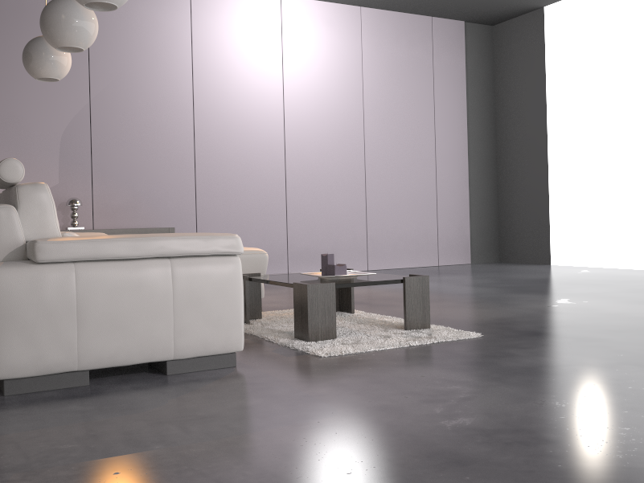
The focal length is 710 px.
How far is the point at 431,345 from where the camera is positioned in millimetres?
3208

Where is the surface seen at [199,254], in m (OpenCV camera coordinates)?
(-0.47, 0.05, 2.75)

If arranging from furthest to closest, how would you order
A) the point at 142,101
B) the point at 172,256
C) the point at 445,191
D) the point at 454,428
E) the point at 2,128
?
the point at 445,191 → the point at 142,101 → the point at 2,128 → the point at 172,256 → the point at 454,428

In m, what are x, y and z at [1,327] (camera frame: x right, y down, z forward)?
(-1.08, 0.29, 2.42)

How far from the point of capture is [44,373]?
250cm

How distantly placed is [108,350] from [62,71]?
2.73 meters

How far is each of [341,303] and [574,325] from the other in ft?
4.55

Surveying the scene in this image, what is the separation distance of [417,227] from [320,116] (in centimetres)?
178

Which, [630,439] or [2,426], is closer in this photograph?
[630,439]

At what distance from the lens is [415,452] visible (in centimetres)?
175

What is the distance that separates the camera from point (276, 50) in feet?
24.7

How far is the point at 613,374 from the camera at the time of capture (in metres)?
2.54

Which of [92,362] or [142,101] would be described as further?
[142,101]

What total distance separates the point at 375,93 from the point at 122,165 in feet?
9.88

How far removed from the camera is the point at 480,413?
2085 mm

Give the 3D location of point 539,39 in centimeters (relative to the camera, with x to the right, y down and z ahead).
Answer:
(255, -237, 828)

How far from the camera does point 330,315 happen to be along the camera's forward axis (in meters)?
3.36

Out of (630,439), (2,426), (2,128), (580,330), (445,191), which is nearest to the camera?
(630,439)

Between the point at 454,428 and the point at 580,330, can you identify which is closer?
the point at 454,428

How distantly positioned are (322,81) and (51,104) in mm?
2848

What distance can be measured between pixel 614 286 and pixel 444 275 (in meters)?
1.90

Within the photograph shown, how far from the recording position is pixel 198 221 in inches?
281

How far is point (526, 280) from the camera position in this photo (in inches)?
252
